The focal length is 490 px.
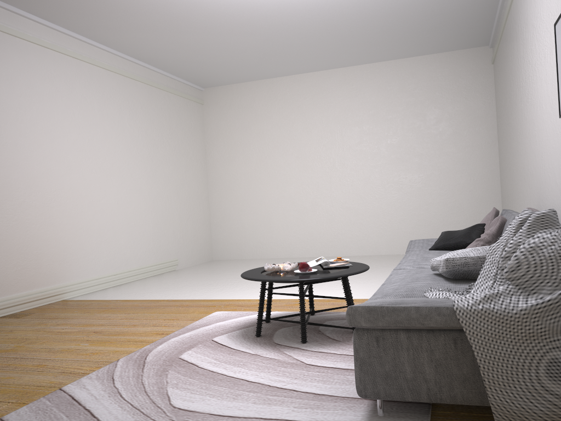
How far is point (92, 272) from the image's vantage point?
607cm

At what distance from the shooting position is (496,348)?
177cm

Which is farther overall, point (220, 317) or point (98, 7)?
point (98, 7)

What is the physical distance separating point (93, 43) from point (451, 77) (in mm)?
5299

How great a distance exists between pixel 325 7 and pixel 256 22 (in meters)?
0.89

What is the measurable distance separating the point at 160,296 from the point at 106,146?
2.31 m

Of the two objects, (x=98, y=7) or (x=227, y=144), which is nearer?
(x=98, y=7)

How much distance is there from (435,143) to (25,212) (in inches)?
232

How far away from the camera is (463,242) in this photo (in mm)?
3938

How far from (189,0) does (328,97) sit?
354cm

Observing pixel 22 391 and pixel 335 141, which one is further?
pixel 335 141

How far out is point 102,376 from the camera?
9.12ft

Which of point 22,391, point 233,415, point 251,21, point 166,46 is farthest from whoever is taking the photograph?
point 166,46

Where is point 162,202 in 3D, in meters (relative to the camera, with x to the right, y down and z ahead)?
(-2.16, -0.13, 7.63)

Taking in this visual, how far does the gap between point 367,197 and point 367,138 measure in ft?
3.24

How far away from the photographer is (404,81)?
7966mm

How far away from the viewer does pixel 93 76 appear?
631cm

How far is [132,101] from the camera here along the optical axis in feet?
23.1

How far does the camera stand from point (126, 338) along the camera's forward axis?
365 centimetres

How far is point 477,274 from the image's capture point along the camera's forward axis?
2.60 meters

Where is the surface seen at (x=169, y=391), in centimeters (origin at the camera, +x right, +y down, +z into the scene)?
(-67, 92, 248)

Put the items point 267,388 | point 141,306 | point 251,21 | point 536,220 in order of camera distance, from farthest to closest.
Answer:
point 251,21
point 141,306
point 267,388
point 536,220

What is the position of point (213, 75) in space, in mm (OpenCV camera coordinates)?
(-1473, -2297, 8256)
